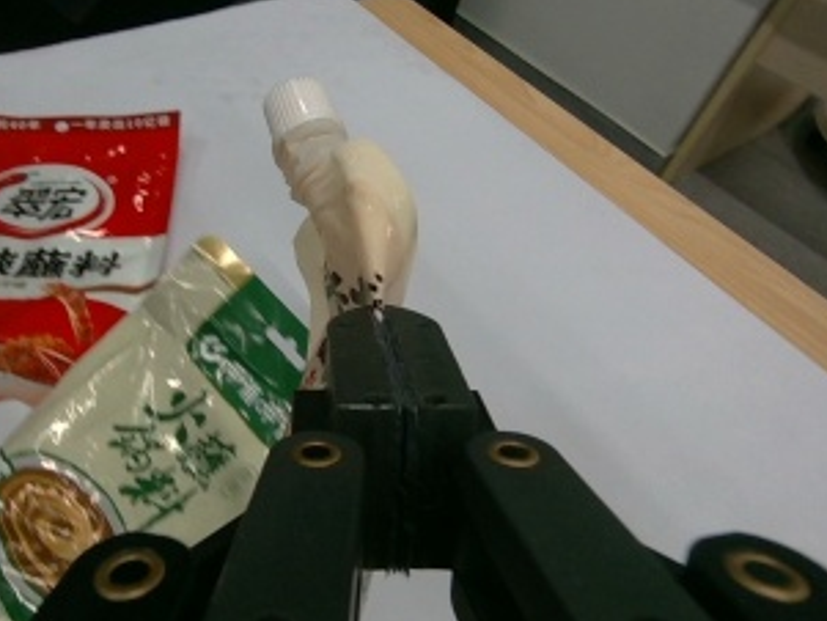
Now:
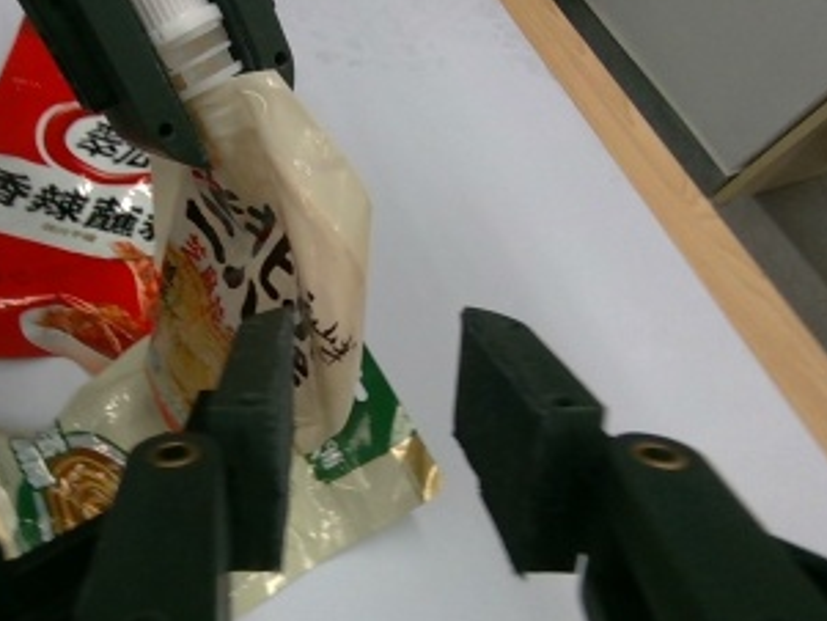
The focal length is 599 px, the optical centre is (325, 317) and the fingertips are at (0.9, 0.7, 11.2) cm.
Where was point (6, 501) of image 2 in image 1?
out of view
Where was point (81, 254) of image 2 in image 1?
[12, 299]
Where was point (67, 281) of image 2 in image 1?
[0, 325]
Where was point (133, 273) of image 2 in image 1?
[64, 305]
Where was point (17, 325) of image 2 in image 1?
out of view
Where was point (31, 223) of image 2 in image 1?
out of view
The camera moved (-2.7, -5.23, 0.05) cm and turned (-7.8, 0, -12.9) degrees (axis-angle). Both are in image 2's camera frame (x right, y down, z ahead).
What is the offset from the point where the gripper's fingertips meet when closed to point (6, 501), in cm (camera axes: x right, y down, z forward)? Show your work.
Same point in image 1: out of view, so can't triangulate
Estimated depth ~ 23.3 cm
Right of the camera = (x - centre x) * depth / focal length = (6 - 325) * 23.3 / 599 = -12.4 cm
Down from the camera = (y - centre y) * depth / focal length = (501 - 317) * 23.3 / 599 = 7.2 cm
From the fingertips = (right, down, depth) - fingertips = (-12.4, 7.2, 23.3) - (0.9, 0.7, 11.2) = (-13.3, 6.5, 12.1) cm
Would the fingertips close on that exact spot? no
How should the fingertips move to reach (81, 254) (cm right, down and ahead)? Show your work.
Same point in image 1: (12, 299)
Lens distortion: small
Without the rotation = (12, 299) rotated by (7.8, 0, 12.9) degrees = (27, 146)
Disparity in y = 146 - 254 = -108 px
Pixels from centre = 146 - 317 = -171 px
Depth = (focal length * move down - pixels from centre * move ahead) / disparity = (599 * (-5.23) - (-171) * 0.05) / (-108) = (-3132.77 - (-8.55)) / (-108) = -3124.22 / (-108) = 28.9 cm
Right of the camera = (x - centre x) * depth / focal length = (81 - 325) * 28.9 / 599 = -11.8 cm
Down from the camera = (y - centre y) * depth / focal length = (254 - 317) * 28.9 / 599 = -3.0 cm
From the fingertips = (right, down, depth) - fingertips = (-11.8, -3.0, 28.9) - (0.9, 0.7, 11.2) = (-12.7, -3.7, 17.7) cm
Would the fingertips close on that exact spot? no
